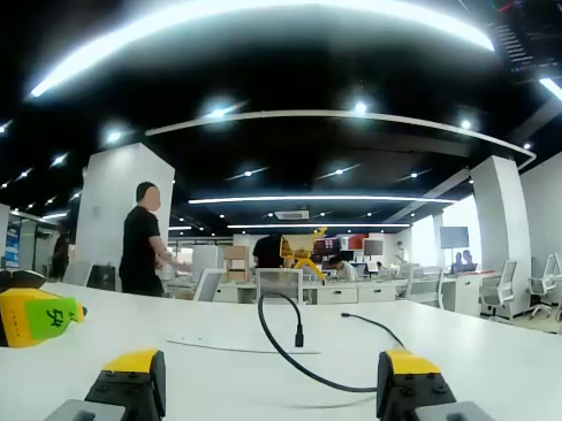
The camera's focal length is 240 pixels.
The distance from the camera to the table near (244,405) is 0.2 metres.
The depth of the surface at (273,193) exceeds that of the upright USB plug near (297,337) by 5.1 metres.
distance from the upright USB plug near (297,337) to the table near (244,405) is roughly 0.2 metres
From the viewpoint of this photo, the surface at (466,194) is 5.1 metres away.
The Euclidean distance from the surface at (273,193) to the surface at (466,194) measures 5.1 metres.
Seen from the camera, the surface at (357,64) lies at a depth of 2.3 metres.
